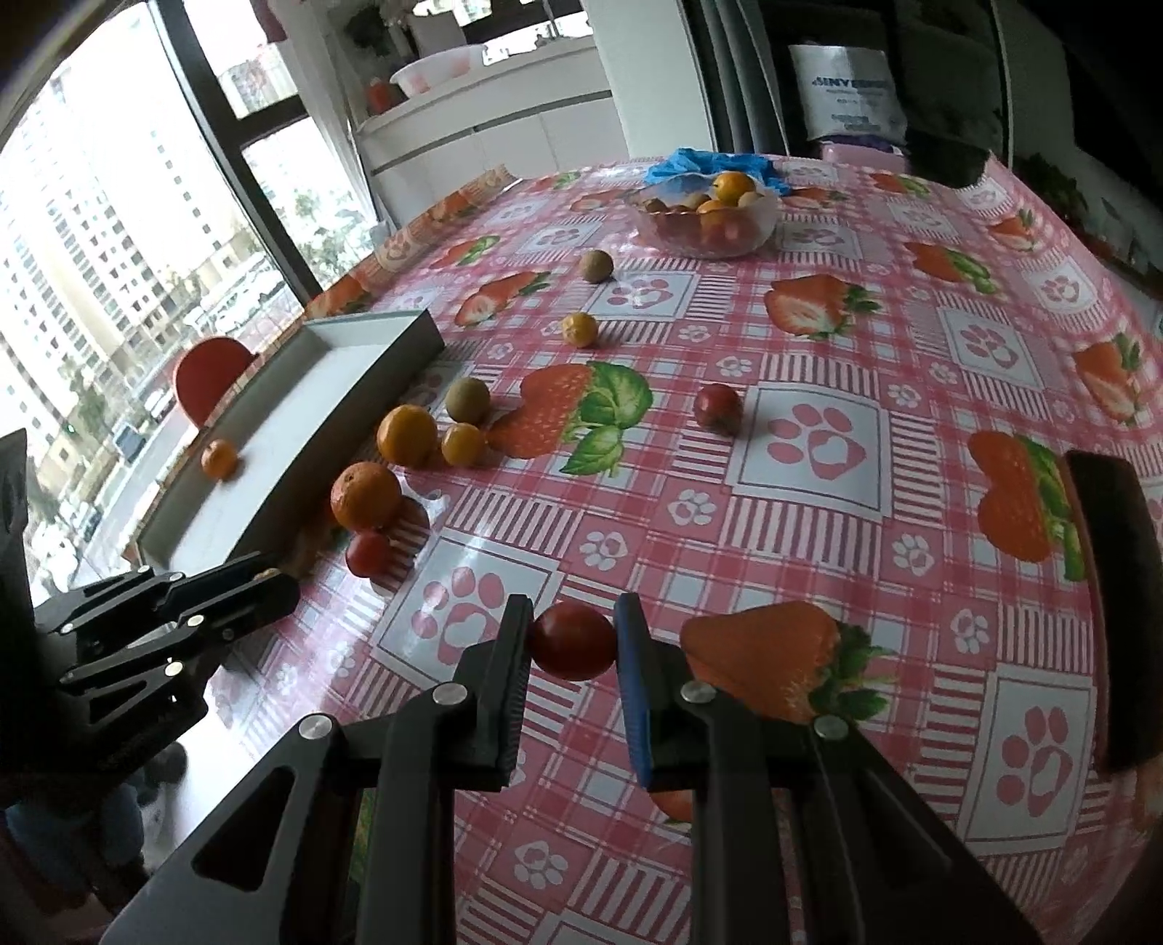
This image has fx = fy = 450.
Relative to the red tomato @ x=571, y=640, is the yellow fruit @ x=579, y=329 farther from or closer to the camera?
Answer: farther
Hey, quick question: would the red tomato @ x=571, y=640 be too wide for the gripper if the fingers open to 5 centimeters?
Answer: nope
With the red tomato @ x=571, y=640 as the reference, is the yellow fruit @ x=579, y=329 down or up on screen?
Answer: up
